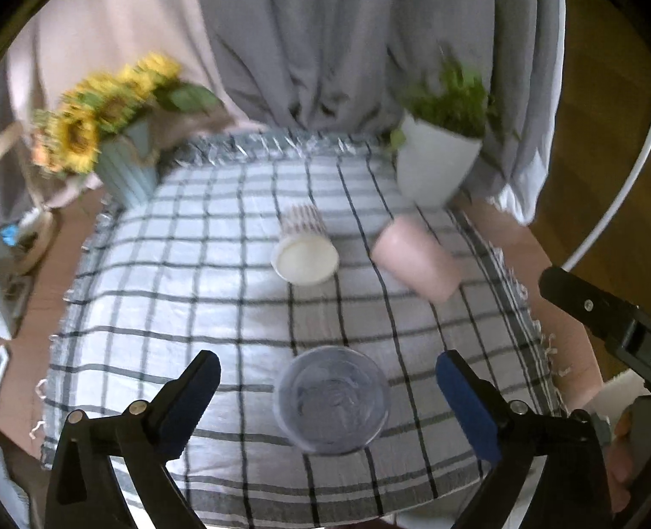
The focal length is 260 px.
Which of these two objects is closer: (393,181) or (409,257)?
(409,257)

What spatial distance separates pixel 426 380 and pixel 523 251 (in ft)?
1.170

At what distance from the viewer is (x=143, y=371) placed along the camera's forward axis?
0.723 ft

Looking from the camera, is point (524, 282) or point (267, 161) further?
point (267, 161)

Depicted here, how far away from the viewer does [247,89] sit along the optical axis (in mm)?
424

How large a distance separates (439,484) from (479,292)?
0.849 feet

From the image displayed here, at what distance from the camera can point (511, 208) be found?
469 millimetres

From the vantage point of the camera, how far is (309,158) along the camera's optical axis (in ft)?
1.639

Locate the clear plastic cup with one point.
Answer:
[333, 400]

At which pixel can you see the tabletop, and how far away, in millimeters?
(169, 295), 284 millimeters

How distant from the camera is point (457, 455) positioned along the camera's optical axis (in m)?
0.190

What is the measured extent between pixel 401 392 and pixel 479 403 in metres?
0.194

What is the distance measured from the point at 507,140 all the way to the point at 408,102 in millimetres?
214

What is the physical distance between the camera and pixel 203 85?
36.9cm

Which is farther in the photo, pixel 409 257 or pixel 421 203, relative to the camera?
pixel 421 203

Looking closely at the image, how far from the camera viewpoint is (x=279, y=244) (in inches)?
10.83

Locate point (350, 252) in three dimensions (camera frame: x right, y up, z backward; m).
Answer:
(0.034, 0.016, -0.351)

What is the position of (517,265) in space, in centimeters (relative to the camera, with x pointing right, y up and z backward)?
(34.4, 0.2, -37.8)

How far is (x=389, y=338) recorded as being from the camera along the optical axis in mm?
276
